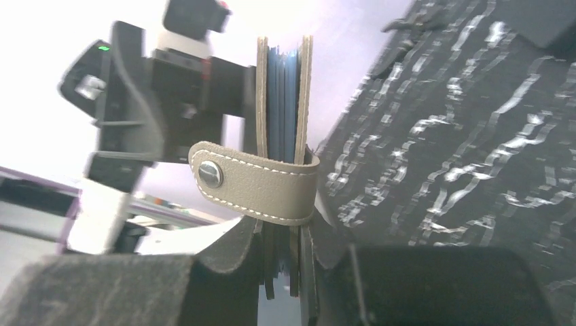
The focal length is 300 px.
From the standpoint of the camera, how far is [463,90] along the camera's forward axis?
382 millimetres

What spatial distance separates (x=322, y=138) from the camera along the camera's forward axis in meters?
0.73

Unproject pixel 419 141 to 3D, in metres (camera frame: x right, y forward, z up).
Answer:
(0.187, 0.420, 0.035)

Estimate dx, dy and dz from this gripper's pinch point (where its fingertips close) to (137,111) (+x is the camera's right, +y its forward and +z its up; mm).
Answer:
(-107, 61, 58)

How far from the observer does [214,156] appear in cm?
9.7

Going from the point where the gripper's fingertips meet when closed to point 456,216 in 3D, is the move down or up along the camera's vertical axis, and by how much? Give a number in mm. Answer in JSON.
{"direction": "down", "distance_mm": 37}

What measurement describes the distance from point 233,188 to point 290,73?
43mm

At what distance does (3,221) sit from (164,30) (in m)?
3.16

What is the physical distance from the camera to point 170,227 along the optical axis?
0.76 m

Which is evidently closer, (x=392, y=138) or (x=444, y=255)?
(x=444, y=255)

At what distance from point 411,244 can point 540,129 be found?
7.13 inches

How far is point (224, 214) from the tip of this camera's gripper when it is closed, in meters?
0.72

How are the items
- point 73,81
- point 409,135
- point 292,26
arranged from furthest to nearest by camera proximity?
point 292,26
point 409,135
point 73,81

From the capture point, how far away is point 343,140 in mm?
627

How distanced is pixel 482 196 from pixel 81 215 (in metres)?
0.51

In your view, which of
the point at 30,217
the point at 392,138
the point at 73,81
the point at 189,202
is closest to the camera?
the point at 73,81

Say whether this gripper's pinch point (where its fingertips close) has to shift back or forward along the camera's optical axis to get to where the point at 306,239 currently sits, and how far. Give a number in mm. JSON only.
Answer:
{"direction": "back", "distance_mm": 58}

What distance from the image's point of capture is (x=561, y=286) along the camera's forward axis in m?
0.23

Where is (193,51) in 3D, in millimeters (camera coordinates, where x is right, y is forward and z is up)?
(-88, 270, 105)

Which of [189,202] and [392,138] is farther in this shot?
[189,202]

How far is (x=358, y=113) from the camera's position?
609 millimetres

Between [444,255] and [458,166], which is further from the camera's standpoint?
[458,166]

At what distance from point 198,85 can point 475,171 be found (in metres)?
0.31

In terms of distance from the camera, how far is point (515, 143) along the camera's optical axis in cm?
29.6

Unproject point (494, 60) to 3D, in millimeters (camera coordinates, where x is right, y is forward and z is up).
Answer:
(251, 356, 129)

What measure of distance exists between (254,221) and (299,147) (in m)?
0.03

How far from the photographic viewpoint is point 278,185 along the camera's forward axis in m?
0.10
